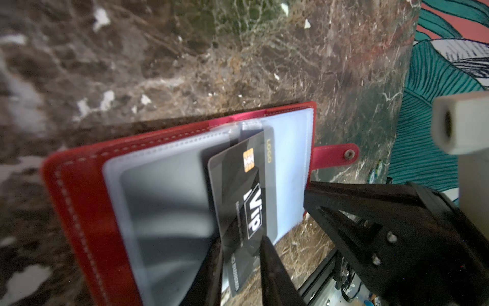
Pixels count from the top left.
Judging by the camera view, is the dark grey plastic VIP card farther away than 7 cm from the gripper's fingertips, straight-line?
no

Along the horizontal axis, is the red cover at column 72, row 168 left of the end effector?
yes

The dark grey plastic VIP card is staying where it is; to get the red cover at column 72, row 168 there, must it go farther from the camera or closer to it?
farther

